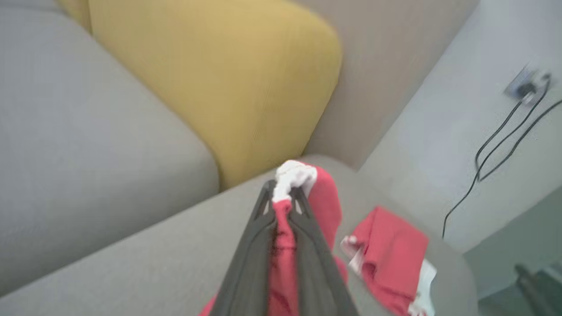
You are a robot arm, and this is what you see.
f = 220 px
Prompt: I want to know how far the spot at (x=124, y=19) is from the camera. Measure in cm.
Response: 75.4 cm

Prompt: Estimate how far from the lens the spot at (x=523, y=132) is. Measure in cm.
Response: 63.9 cm

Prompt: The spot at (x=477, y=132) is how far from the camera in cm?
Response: 71.4 cm

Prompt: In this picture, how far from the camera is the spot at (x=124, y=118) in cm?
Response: 49.7 cm

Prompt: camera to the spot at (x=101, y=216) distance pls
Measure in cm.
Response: 35.5 cm

